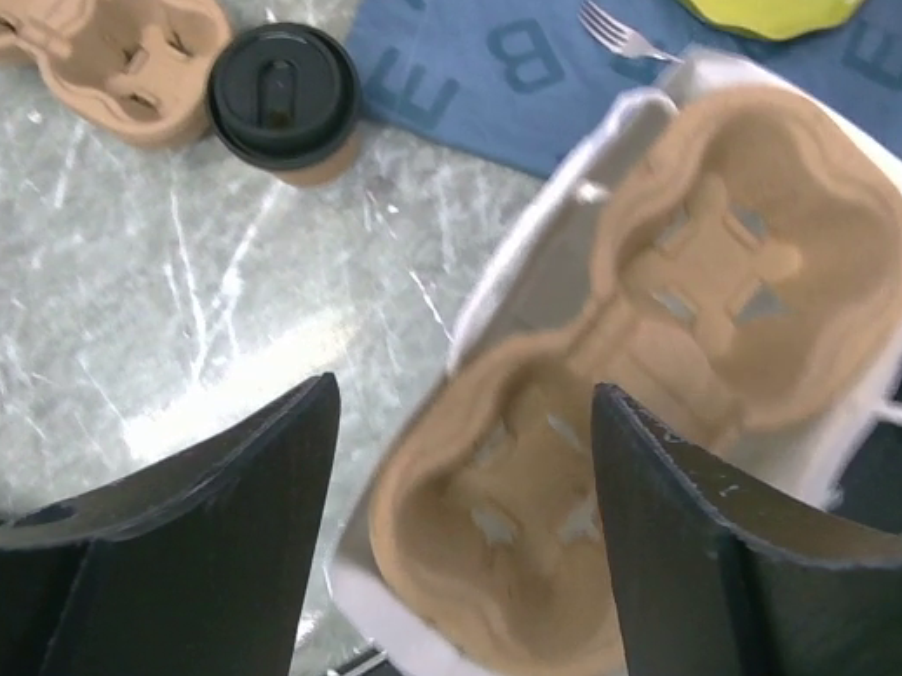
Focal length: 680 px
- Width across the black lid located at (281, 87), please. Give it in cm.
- 8.5 centimetres.
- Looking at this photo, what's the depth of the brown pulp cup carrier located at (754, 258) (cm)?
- 27.3 centimetres.
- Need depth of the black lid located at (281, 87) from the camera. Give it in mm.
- 385 millimetres.
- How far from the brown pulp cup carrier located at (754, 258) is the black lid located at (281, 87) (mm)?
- 272 millimetres.
